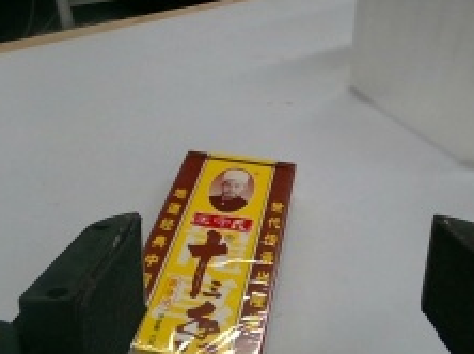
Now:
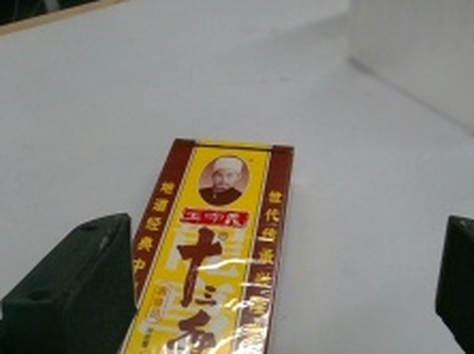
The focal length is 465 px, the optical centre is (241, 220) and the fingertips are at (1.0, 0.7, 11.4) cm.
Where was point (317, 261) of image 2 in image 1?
[312, 267]
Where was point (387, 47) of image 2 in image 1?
[384, 80]
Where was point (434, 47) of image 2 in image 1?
[426, 82]
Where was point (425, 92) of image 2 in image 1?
[418, 122]
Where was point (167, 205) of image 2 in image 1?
[180, 209]
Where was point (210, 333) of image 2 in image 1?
[214, 321]
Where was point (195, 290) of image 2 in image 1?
[203, 284]
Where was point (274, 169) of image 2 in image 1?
[277, 182]
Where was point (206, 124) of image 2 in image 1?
[215, 140]
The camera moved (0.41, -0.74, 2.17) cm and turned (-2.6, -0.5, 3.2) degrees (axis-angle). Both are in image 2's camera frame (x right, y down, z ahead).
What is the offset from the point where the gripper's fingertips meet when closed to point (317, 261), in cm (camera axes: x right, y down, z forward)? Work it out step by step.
Same point in image 1: (312, 267)
Lens distortion: small
Corrected for the turn = (312, 267) rotated by (2.6, 0.5, -3.2) degrees = (318, 242)
Parallax in y = 242 − 261 = -19 px
Pixels from centre = 242 − 220 = 22 px
Depth = (focal length × move down − pixels from centre × move ahead) / parallax = (465 × (-0.74) − 22 × 2.17) / (-19) = (-344.1 − 47.74) / (-19) = -391.84 / (-19) = 20.6 cm
Right of the camera = (x − centre x) × depth / focal length = (317 − 241) × 20.6 / 465 = 3.4 cm
Down from the camera = (y − centre y) × depth / focal length = (261 − 220) × 20.6 / 465 = 1.8 cm
Offset = (right, down, depth) − fingertips = (3.4, 1.8, 20.6) − (1.0, 0.7, 11.4) = (2.4, 1.1, 9.2) cm
Is that point where the fingertips would close? no
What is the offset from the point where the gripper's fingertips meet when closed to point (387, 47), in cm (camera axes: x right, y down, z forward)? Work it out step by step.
Same point in image 1: (384, 80)
Lens distortion: small
Corrected for the turn = (384, 80) rotated by (2.6, 0.5, -3.2) degrees = (382, 48)
Parallax in x = 382 − 387 = -5 px, too small to triangulate
Estimated depth ≈ 28.0 cm
Right of the camera = (x − centre x) × depth / focal length = (387 − 241) × 28.0 / 465 = 8.8 cm
Down from the camera = (y − centre y) × depth / focal length = (47 − 220) × 28.0 / 465 = -10.4 cm
Offset = (right, down, depth) − fingertips = (8.8, -10.4, 28.0) − (1.0, 0.7, 11.4) = (7.8, -11.1, 16.6) cm
Is that point where the fingertips would close? no
